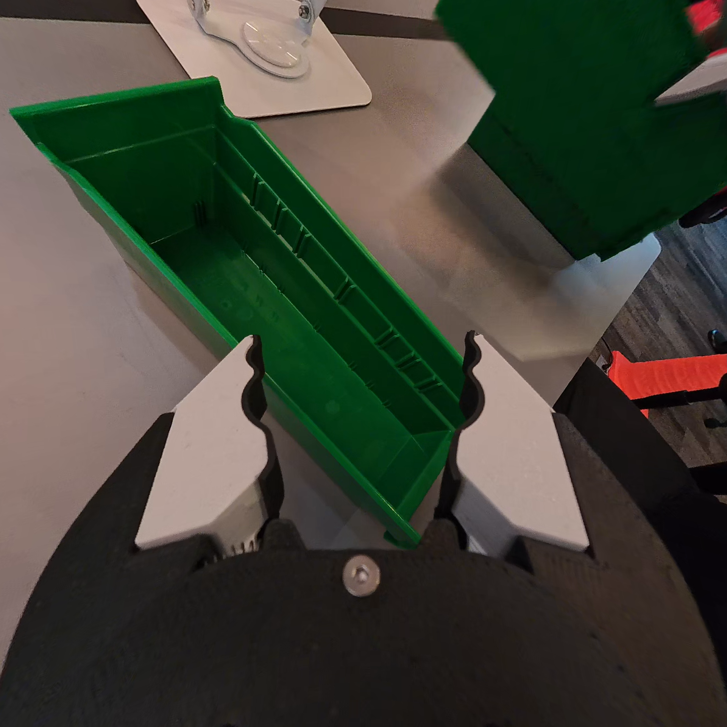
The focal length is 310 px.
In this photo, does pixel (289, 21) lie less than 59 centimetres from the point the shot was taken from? Yes
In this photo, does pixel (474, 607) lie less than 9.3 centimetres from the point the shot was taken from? Yes
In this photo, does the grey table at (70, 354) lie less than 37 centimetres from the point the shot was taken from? Yes
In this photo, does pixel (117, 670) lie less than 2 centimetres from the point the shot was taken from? No
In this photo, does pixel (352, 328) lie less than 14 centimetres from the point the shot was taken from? No
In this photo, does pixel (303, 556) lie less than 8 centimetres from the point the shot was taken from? Yes
